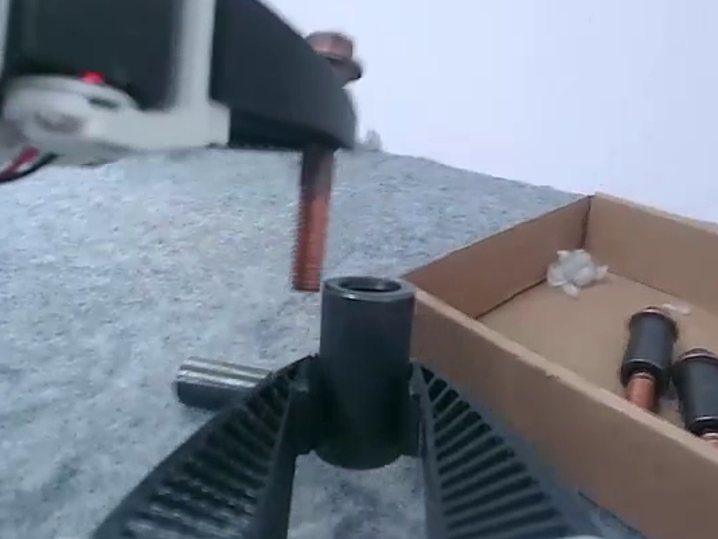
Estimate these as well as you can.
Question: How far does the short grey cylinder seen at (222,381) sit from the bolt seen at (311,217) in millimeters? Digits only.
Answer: 80

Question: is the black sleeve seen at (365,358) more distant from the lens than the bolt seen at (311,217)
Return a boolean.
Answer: false

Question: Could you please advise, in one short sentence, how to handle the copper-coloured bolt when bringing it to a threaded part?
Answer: Keep it upright and line it up with the hole before turning it gently.

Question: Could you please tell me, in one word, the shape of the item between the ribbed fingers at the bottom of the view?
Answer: Cylinder

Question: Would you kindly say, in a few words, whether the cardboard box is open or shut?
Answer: Open at the top

